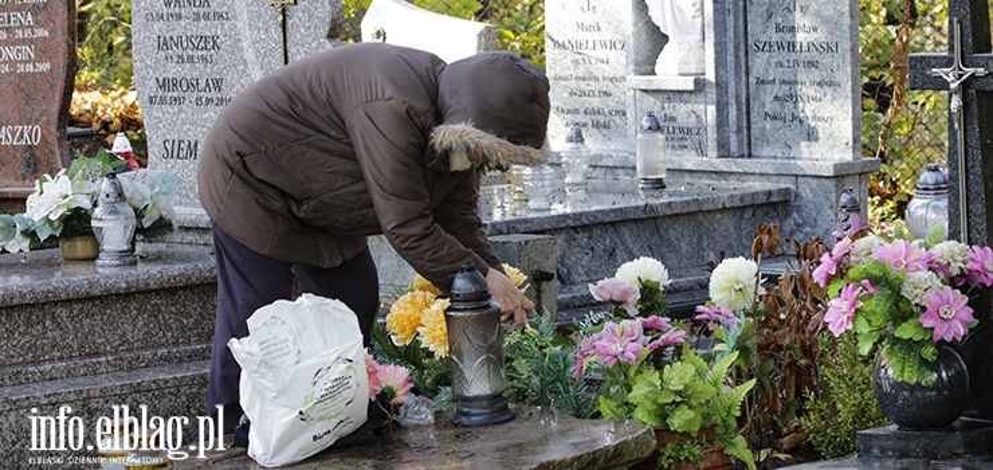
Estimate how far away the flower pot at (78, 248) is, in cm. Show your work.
Opposite edges: (59, 249), (99, 248)
Physical size ≈ 14.6 cm
Size in the image = √((99 − 59)² + (249 − 248)²) = 40 px
Focal length ≈ 1750 px
Distance from the camera = focal length × physical size ÷ size in the image = 1750 × 14.6 ÷ 40 = 638.8 cm
